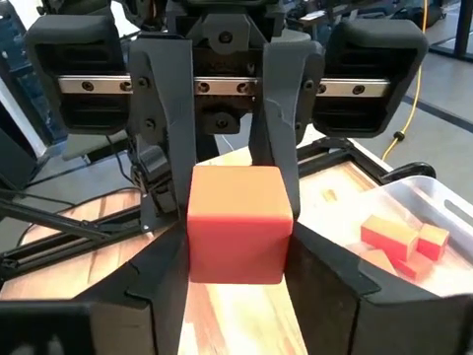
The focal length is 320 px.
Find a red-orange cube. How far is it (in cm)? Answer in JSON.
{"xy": [238, 206], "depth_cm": 9.4}
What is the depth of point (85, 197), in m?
2.517
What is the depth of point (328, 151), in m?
0.664
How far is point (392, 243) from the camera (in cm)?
40.9
